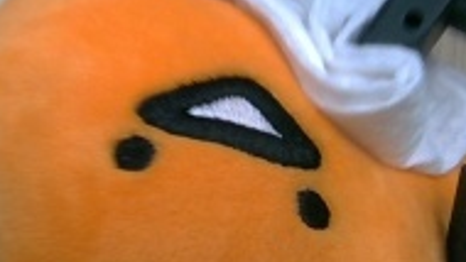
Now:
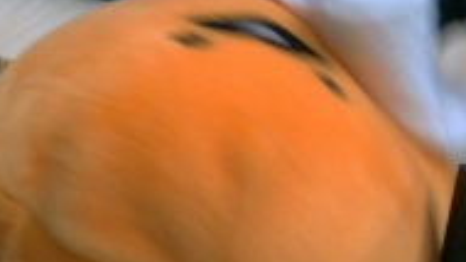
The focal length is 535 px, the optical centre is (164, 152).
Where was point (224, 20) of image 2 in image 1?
moved
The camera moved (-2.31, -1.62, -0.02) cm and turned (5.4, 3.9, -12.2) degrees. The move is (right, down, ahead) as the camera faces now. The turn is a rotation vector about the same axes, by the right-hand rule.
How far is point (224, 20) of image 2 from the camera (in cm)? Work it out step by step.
Same point in image 1: it moved, so can't triangulate
Estimated depth: about 10.4 cm
